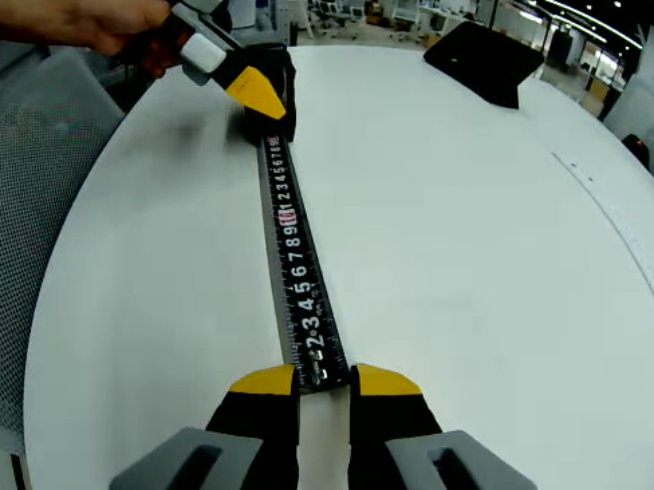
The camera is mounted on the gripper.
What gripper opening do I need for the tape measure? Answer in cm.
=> Roughly 2.7 cm.
